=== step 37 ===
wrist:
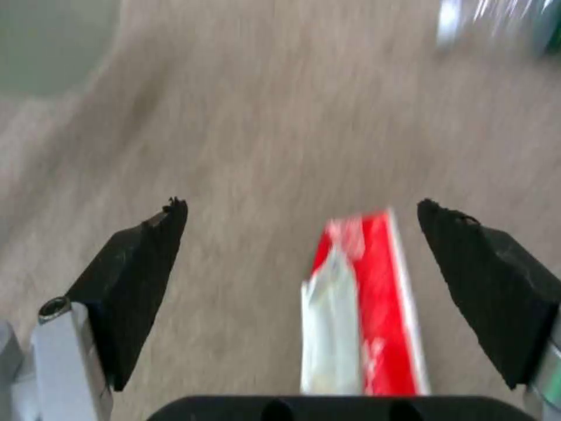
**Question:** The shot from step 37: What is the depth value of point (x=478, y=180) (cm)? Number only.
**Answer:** 25.7

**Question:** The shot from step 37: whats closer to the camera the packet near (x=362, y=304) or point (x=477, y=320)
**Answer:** point (x=477, y=320)

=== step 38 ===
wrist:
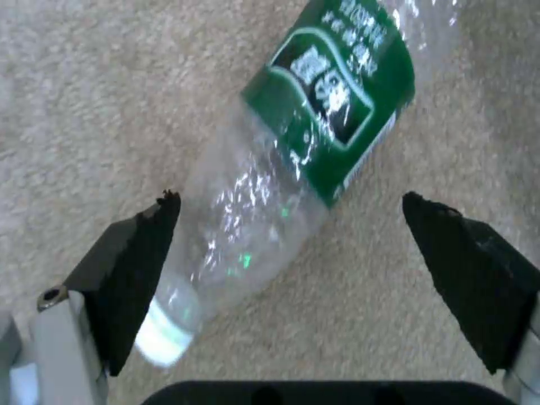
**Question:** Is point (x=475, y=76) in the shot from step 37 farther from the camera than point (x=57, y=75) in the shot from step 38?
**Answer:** yes

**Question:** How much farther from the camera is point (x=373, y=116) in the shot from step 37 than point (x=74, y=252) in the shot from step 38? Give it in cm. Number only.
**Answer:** 15.3

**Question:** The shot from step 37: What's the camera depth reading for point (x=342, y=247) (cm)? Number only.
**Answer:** 23.3

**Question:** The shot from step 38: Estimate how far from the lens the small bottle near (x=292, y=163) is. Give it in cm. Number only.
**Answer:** 11.3

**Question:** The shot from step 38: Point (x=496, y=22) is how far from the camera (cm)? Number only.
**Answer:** 16.4

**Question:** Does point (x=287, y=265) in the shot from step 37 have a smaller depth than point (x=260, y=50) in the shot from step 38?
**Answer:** no

